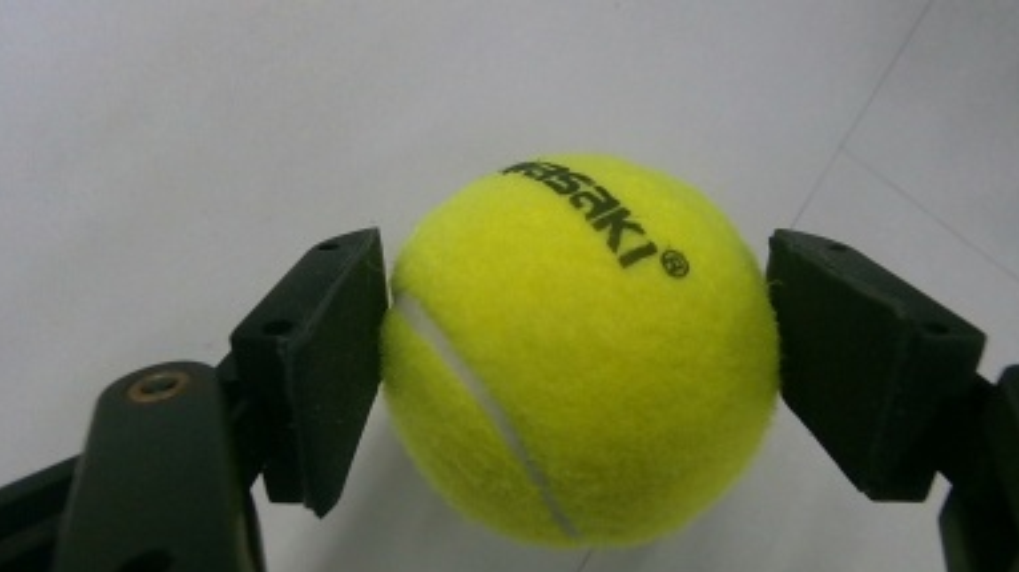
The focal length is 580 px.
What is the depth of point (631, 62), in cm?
17.5
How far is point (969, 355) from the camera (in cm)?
7.2
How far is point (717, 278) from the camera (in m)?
0.071
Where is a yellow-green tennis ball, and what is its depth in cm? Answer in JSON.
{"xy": [578, 333], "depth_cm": 6.6}
